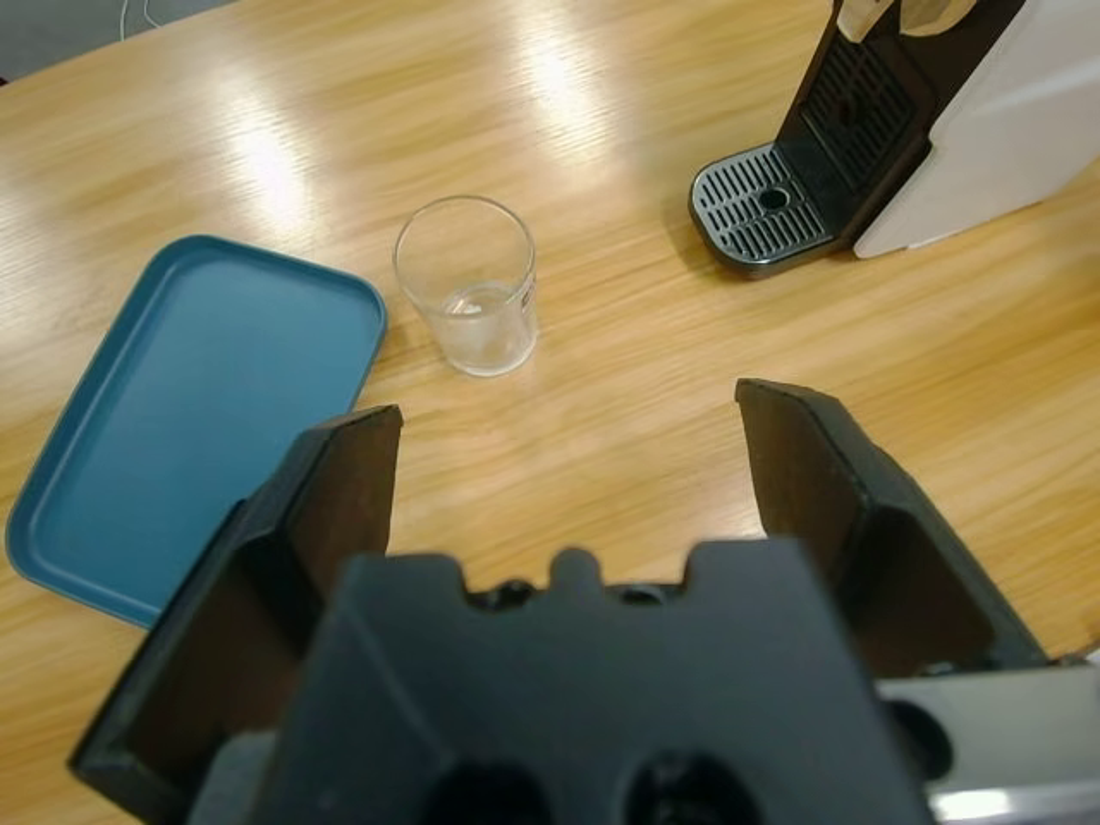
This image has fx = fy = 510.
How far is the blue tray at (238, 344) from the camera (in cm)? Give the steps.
Real span ~ 24.3 cm
Edges: (94, 606), (292, 260)
Span in pixels = sqrt((292 - 94)**2 + (606 - 260)**2) = 399 px
Distance from the camera = focal length * real span / span in pixels = 510 * 24.3 / 399 = 31.1 cm
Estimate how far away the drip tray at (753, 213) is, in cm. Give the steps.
Real span ~ 8.5 cm
Edges: (722, 161), (788, 265)
Span in pixels = sqrt((788 - 722)**2 + (265 - 161)**2) = 123 px
Distance from the camera = focal length * real span / span in pixels = 510 * 8.5 / 123 = 35.2 cm
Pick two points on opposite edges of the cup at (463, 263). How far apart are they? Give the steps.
Real span ~ 9.8 cm
Edges: (461, 196), (468, 371)
Span in pixels = sqrt((468 - 461)**2 + (371 - 196)**2) = 175 px
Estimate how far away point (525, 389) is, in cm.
33.0
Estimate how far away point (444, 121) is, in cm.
38.4
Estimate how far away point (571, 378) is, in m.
0.332
